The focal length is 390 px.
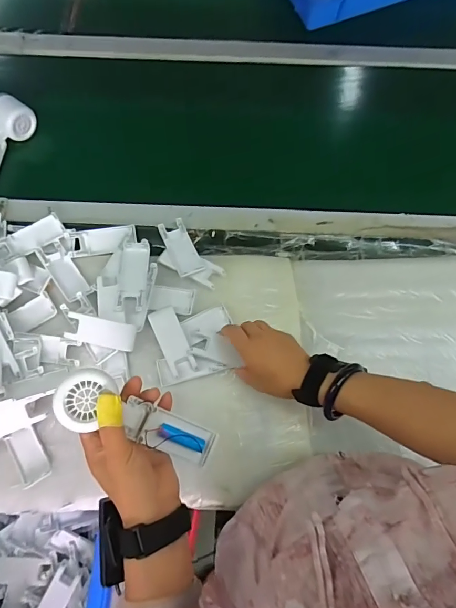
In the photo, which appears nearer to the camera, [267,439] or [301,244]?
[267,439]

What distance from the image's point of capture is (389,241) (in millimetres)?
616

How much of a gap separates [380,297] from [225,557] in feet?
1.338

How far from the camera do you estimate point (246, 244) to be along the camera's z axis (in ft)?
2.046

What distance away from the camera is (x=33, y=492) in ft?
1.684

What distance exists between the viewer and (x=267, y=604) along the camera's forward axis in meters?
0.262

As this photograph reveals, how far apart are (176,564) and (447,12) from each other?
1.043 metres

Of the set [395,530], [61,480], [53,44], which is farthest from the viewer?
[53,44]

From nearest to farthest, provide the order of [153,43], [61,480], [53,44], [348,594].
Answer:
[348,594] → [61,480] → [53,44] → [153,43]

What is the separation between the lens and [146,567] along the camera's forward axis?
1.076ft

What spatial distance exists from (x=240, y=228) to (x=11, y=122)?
1.347ft

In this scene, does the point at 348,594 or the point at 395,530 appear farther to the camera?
the point at 395,530

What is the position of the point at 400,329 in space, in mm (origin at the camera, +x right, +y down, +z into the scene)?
(258, 39, 586)

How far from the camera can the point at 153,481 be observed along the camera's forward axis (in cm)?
34.9

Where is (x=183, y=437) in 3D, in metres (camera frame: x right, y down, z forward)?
(-0.046, 0.137, 0.402)

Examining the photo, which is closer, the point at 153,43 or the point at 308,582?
the point at 308,582

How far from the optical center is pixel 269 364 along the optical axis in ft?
1.520

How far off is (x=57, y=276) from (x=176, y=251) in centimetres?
18.2

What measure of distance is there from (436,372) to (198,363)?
1.138 ft

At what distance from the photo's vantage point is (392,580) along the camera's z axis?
23.8 centimetres

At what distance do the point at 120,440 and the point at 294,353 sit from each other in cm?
22.4

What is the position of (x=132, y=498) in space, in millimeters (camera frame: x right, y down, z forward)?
(-82, 168, 338)

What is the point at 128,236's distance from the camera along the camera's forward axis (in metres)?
0.606
